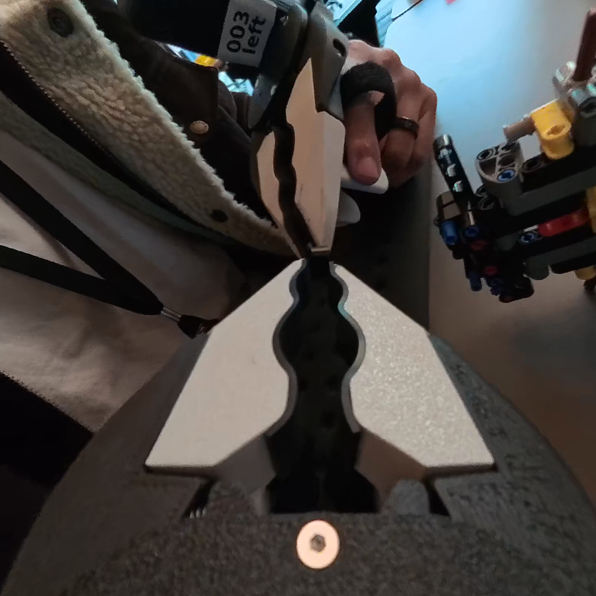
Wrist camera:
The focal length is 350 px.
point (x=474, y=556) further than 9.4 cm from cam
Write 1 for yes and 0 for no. 0
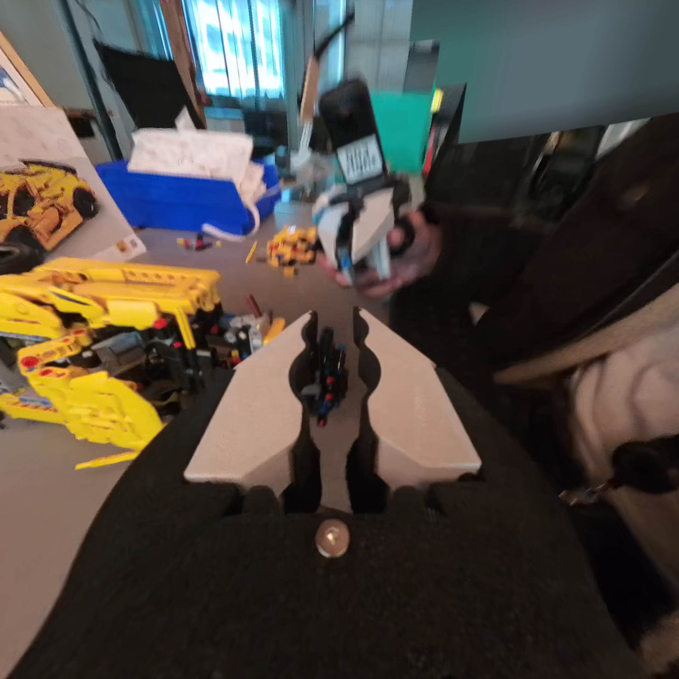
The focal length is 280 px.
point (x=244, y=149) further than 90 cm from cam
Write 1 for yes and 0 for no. 0
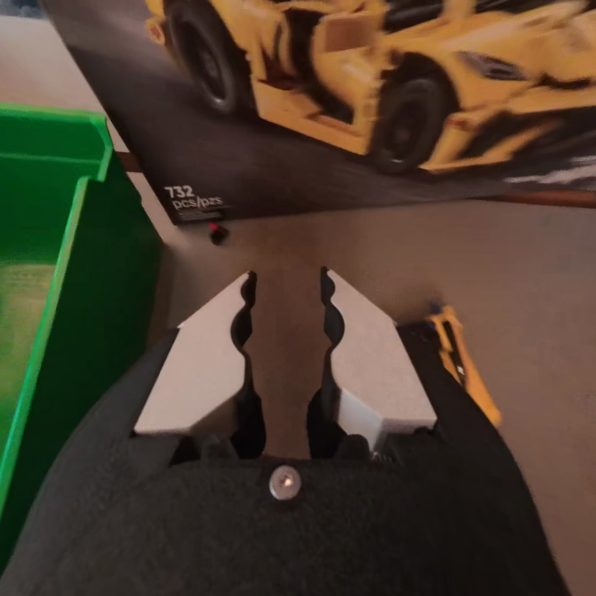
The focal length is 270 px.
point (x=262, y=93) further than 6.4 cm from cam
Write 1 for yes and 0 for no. 1
